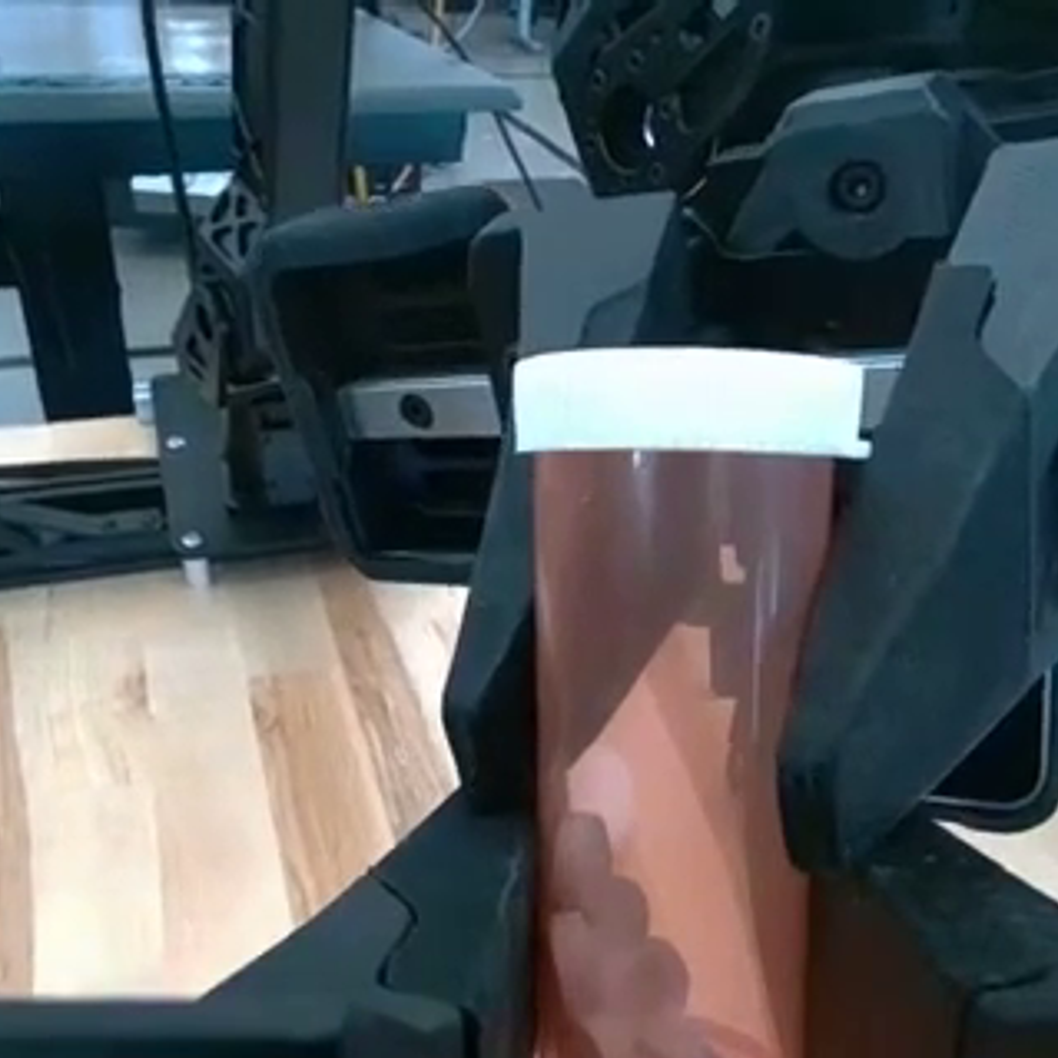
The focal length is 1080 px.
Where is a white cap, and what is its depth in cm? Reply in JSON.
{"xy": [605, 399], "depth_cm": 7.9}
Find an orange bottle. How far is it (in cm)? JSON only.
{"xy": [684, 442], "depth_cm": 7.8}
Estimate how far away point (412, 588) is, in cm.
56.5
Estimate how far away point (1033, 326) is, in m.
0.093
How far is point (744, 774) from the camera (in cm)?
8.1
